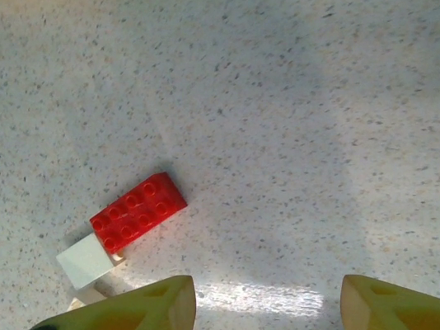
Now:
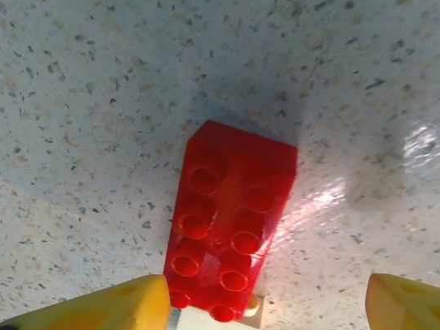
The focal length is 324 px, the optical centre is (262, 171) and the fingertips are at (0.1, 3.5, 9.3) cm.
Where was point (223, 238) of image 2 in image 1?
[136, 213]
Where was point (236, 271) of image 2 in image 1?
[130, 229]
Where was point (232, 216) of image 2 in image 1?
[146, 208]
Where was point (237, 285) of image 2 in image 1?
[126, 235]
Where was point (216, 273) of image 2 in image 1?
[122, 224]
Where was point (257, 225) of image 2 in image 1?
[152, 218]
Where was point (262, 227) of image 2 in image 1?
[153, 220]
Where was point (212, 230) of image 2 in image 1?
[135, 207]
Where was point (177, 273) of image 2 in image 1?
[108, 215]
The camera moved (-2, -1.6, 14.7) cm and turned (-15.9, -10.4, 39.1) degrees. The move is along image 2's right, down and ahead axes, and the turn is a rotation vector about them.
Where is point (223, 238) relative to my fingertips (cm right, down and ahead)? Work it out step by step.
Same point in image 1: (136, 213)
Lens distortion: small
Without the rotation = (136, 213) rotated by (15.9, 10.4, -39.1) degrees = (220, 176)
Disparity in y = 176 - 238 = -62 px
Pixels from centre = 176 - 171 = 5 px
Depth = (focal length · move down - pixels from centre · move ahead) / disparity = (324 · (-1.6) - 5 · 14.7) / (-62) = (-518.4 - 73.5) / (-62) = -591.9 / (-62) = 9.5 cm
Right of the camera = (x - centre x) · depth / focal length = (223 - 262) · 9.5 / 324 = -1.1 cm
Down from the camera = (y - centre y) · depth / focal length = (238 - 171) · 9.5 / 324 = 2.0 cm
From the fingertips = (right, down, depth) - fingertips = (-1.1, 2.0, 9.5) - (0.1, 3.5, 9.3) = (-1.2, -1.5, 0.2) cm
Between the fingers? maybe
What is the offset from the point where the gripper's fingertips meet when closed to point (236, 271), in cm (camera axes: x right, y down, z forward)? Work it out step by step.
Same point in image 1: (130, 229)
Lens distortion: small
Without the rotation = (130, 229) rotated by (15.9, 10.4, -39.1) degrees = (226, 190)
Disparity in y = 190 - 271 = -81 px
Pixels from centre = 190 - 171 = 19 px
Depth = (focal length · move down - pixels from centre · move ahead) / disparity = (324 · (-1.6) - 19 · 14.7) / (-81) = (-518.4 - 279.3) / (-81) = -797.7 / (-81) = 9.8 cm
Right of the camera = (x - centre x) · depth / focal length = (236 - 262) · 9.8 / 324 = -0.8 cm
Down from the camera = (y - centre y) · depth / focal length = (271 - 171) · 9.8 / 324 = 3.0 cm
From the fingertips = (right, down, depth) - fingertips = (-0.8, 3.0, 9.8) - (0.1, 3.5, 9.3) = (-0.9, -0.5, 0.5) cm
Between the fingers? maybe
